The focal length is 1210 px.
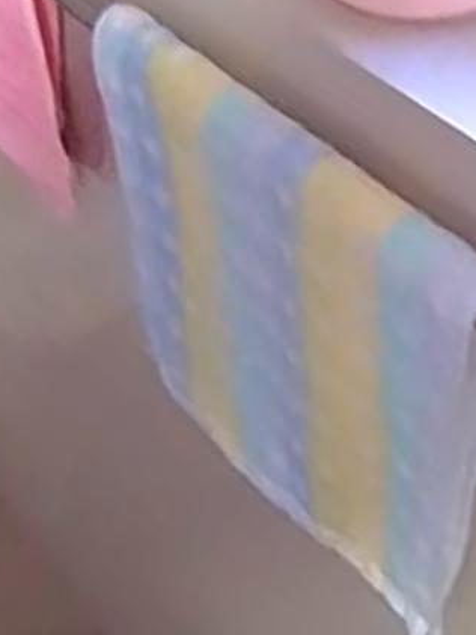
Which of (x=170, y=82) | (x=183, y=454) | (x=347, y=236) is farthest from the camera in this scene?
(x=183, y=454)

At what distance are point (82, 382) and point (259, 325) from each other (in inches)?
39.99

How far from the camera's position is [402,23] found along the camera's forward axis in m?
0.495

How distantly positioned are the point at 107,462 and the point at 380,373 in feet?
3.404

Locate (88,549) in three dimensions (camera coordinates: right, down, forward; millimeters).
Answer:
(-178, 271, 1492)

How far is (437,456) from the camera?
51.9cm

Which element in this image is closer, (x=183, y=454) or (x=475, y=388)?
(x=475, y=388)

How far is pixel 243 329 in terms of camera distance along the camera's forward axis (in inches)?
22.94

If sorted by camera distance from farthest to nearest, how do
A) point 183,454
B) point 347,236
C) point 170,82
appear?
point 183,454 > point 170,82 > point 347,236

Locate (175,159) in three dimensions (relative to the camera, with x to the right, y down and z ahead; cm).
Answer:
(-3.0, -7.4, 56.8)

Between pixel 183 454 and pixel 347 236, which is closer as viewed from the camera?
pixel 347 236

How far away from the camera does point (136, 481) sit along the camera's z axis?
1.498 m

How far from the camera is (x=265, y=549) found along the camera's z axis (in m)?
1.452

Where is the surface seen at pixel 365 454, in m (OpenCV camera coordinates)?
(0.056, 0.060, 0.553)

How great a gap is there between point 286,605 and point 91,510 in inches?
10.23

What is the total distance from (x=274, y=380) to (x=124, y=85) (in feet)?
0.518

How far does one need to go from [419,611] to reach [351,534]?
0.155 ft

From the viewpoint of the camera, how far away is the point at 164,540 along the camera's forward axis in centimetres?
147.5

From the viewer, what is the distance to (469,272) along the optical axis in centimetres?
43.2

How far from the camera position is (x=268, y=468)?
0.641m

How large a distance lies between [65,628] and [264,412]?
929 millimetres

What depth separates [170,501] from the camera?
148.6 cm
